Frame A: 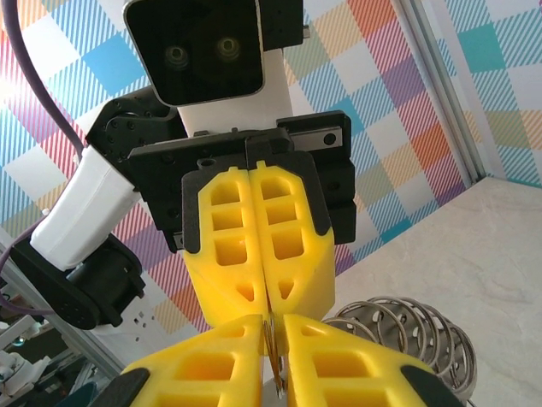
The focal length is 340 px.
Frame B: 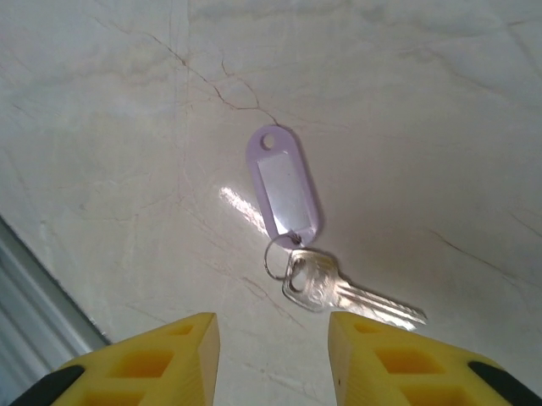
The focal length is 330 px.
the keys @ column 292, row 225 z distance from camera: 129 mm.
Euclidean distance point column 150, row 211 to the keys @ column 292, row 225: 72 mm.
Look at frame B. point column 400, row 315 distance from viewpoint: 118 mm.
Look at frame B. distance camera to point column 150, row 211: 159 mm.
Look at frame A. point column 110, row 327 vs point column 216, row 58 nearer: Point column 216, row 58.
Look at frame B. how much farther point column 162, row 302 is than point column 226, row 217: 22 mm.
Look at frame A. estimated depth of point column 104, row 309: 384 mm.
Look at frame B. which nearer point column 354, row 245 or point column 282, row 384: Point column 354, row 245.
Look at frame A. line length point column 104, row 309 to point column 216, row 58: 361 mm.
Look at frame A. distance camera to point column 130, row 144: 237 mm.
